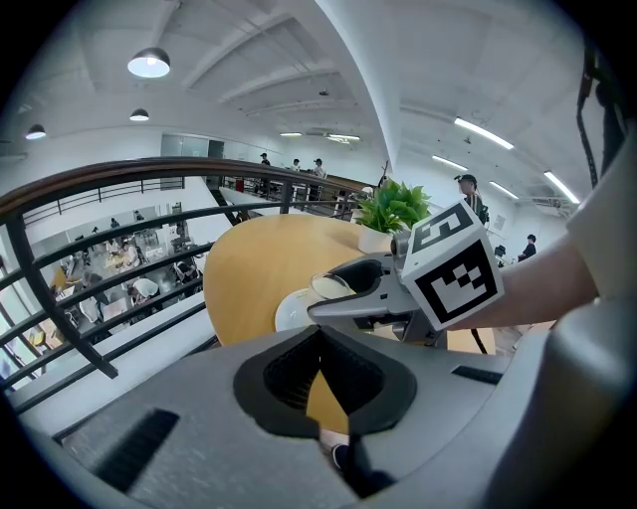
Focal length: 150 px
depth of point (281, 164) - 235 in
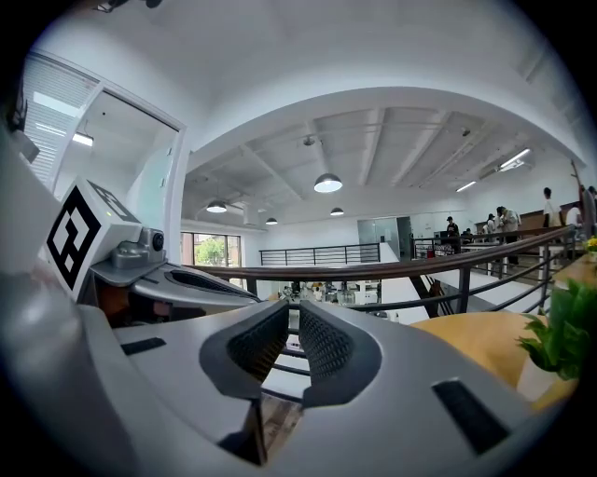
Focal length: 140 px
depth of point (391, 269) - 24 in
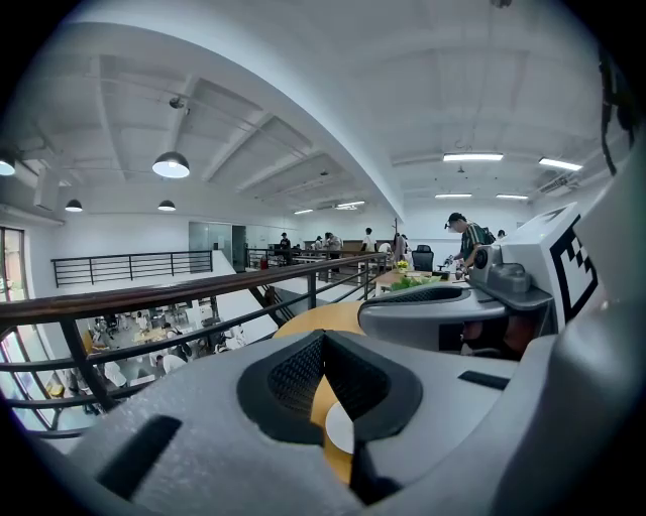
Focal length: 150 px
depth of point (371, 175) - 84 in
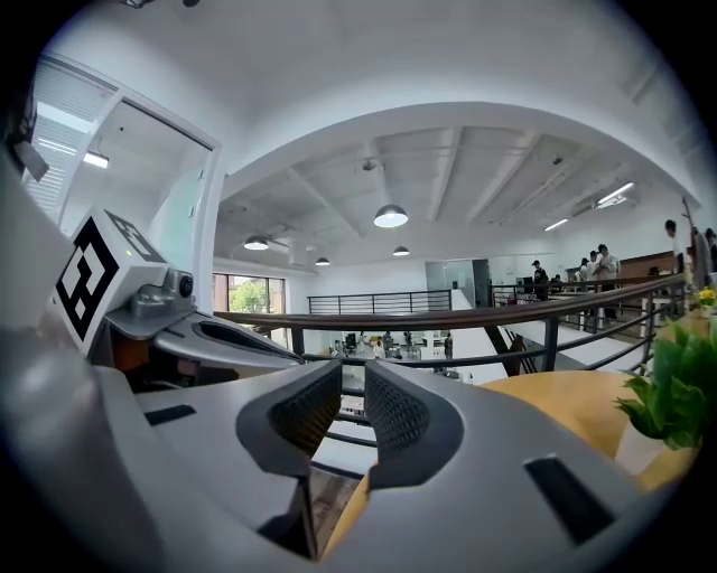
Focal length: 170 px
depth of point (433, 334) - 217 in
